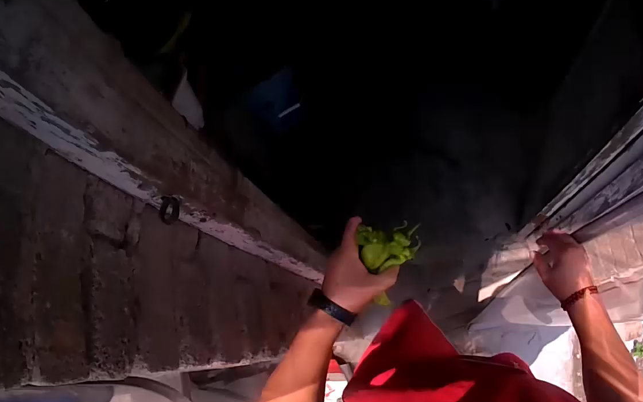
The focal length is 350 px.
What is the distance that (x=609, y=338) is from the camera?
0.313m

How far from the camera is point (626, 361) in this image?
0.280 metres

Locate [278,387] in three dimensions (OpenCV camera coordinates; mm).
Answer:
(-63, 212, 372)

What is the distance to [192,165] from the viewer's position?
34.0cm

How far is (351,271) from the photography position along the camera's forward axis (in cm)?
42.6

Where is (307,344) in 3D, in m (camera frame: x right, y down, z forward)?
(-0.023, 0.168, 0.396)

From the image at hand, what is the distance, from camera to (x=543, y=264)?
17.35 inches

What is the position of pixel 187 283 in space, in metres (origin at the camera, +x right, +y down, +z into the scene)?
(-0.153, 0.084, 0.365)

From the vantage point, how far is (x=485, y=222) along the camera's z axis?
1.256 metres

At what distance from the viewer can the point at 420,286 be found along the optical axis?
1.239m

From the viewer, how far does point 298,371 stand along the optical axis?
14.93 inches

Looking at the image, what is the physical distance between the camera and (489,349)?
45.52 inches
